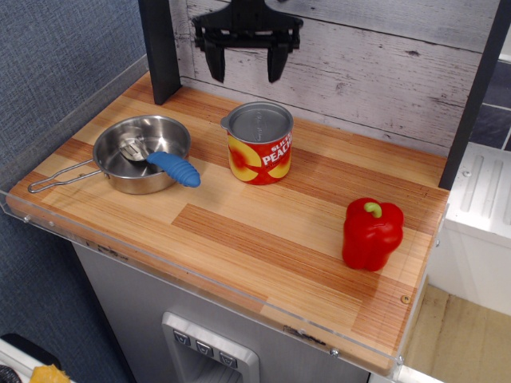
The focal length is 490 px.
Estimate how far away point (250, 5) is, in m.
0.42
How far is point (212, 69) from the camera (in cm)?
48.4
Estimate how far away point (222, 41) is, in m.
0.46
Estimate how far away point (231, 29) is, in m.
0.45
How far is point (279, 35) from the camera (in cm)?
45.9
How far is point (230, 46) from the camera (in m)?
0.47
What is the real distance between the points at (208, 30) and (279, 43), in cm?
6.8
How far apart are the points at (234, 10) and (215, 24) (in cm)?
2.9
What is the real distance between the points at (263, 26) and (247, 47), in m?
0.03
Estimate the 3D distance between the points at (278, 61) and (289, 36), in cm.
2.6
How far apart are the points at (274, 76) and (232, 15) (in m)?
0.08
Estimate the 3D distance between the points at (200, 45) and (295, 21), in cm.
9.2
